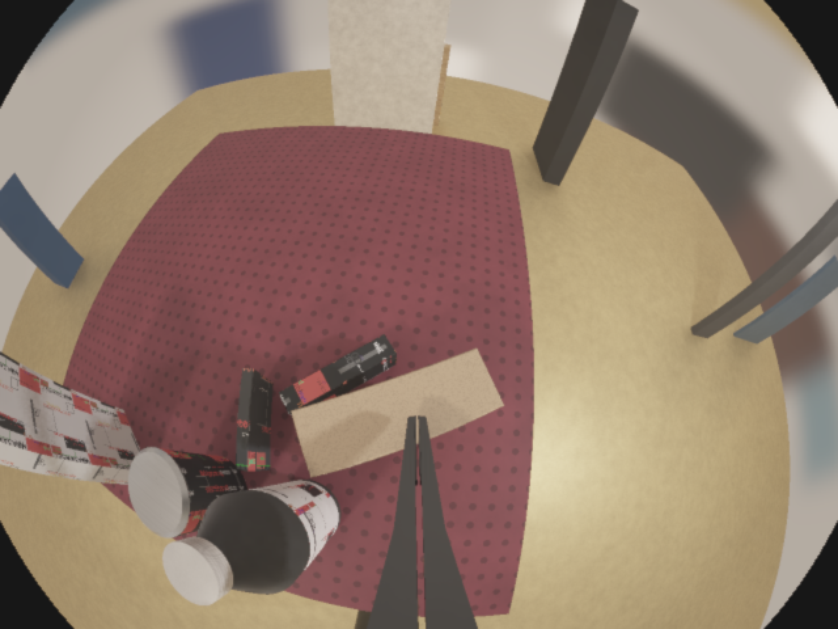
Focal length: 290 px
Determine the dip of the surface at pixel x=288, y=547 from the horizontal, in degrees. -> 62
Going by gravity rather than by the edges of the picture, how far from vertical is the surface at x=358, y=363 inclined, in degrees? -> 89
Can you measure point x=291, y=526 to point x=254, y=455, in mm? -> 124
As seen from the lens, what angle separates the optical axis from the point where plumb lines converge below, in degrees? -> 28
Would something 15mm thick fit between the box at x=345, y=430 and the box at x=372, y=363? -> Yes.
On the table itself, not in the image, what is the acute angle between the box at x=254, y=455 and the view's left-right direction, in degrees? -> 86
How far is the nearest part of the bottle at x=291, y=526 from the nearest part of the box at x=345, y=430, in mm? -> 31
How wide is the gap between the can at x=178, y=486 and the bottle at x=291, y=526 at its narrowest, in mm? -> 32
